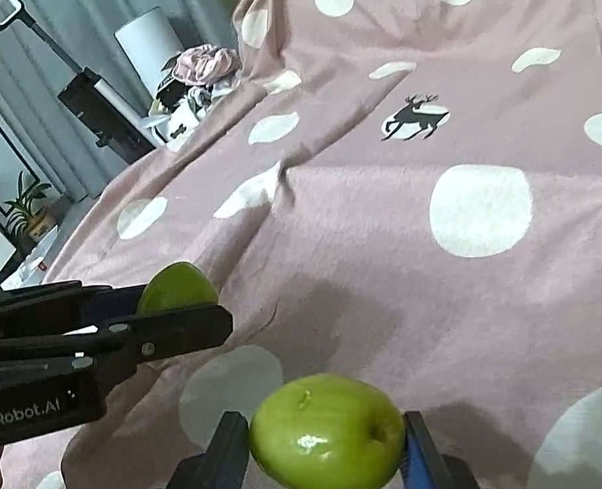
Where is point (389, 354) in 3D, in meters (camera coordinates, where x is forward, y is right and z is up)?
(0.206, 0.047, -0.057)

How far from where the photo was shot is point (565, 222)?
0.674ft

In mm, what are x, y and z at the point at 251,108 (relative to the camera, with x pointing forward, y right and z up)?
(595, -75, 208)

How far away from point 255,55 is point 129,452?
0.631m

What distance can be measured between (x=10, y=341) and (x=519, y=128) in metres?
0.382

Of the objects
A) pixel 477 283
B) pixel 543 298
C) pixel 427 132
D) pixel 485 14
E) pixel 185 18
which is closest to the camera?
pixel 543 298

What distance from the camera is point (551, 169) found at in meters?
0.263

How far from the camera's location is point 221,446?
0.304 feet

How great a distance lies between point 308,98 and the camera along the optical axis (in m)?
0.536

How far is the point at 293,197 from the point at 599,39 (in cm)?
42.5

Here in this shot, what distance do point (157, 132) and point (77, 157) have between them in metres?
1.460

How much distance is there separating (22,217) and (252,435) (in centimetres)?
245.8

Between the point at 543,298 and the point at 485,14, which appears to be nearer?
the point at 543,298

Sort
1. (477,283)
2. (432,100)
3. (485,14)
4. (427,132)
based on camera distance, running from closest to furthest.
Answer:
(477,283)
(427,132)
(432,100)
(485,14)

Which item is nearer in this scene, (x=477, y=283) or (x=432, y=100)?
(x=477, y=283)

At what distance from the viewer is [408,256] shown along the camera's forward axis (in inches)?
10.13

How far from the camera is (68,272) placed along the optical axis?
440 mm

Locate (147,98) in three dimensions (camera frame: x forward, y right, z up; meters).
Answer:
(1.443, -0.592, 0.584)

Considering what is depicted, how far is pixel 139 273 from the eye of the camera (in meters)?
0.381

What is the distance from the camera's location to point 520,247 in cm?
22.1

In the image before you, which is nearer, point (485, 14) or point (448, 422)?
point (448, 422)

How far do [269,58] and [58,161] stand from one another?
1.884 m

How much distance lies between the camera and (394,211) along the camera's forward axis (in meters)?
0.280
